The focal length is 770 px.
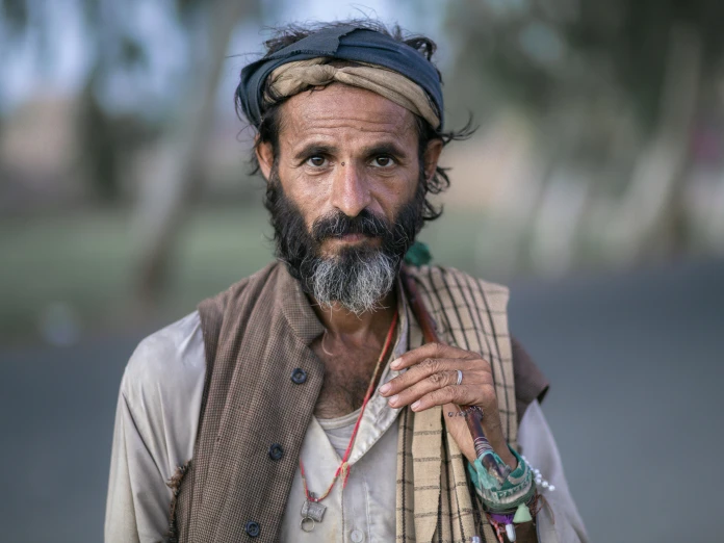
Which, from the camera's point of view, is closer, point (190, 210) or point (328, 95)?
point (328, 95)

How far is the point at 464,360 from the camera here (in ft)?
6.76

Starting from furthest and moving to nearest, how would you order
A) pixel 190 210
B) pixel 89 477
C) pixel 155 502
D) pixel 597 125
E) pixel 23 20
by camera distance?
pixel 597 125 > pixel 190 210 > pixel 23 20 > pixel 89 477 > pixel 155 502

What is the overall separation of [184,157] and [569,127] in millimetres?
10919

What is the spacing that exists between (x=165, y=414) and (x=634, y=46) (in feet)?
43.5

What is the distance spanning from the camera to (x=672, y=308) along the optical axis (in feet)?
32.6

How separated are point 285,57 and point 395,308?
82 cm

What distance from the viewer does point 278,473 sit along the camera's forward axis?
1936 mm

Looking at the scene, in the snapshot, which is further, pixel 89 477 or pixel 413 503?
pixel 89 477

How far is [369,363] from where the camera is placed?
2.27 m

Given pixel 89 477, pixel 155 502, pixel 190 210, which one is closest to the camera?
pixel 155 502

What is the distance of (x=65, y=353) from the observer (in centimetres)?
720

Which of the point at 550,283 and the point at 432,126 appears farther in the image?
the point at 550,283

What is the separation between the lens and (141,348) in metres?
2.00

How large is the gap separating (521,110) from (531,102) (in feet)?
1.16

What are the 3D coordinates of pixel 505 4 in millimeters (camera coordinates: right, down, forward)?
(2496, -4655, 13387)

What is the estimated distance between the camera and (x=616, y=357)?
24.8ft

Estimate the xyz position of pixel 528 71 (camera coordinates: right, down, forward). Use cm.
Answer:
(308, -370, 1416)

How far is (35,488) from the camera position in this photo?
460 cm

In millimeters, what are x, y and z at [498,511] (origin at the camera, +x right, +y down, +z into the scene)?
(352, 616, 1972)

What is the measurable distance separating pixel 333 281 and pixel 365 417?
38 cm

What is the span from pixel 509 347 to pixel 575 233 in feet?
54.8

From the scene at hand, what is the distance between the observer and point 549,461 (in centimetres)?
227
